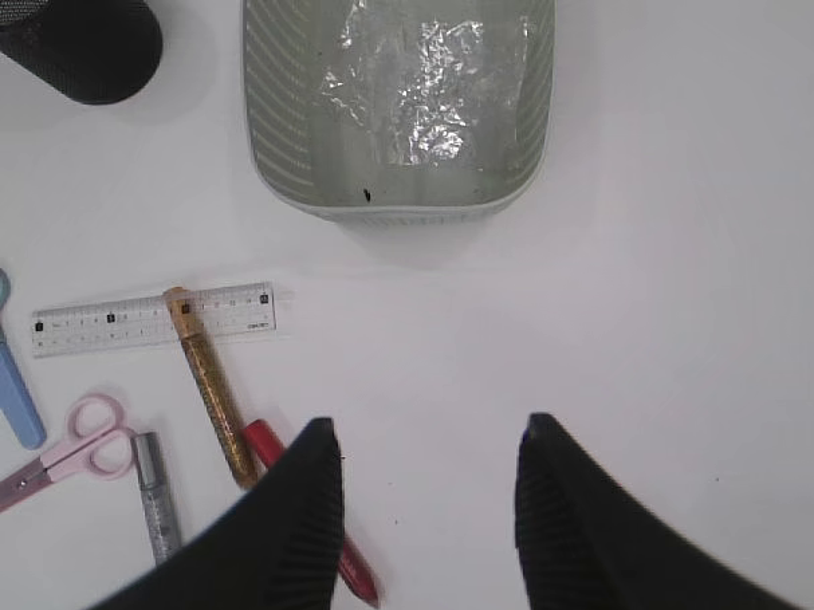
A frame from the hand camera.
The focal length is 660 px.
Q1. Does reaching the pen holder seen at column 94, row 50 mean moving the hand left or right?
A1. left

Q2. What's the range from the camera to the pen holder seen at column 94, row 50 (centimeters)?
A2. 37.4

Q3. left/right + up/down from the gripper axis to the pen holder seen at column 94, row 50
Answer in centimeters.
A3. left 18.1, up 4.5

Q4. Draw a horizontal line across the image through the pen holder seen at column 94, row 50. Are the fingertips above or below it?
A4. below

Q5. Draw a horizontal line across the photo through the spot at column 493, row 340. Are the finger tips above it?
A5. no

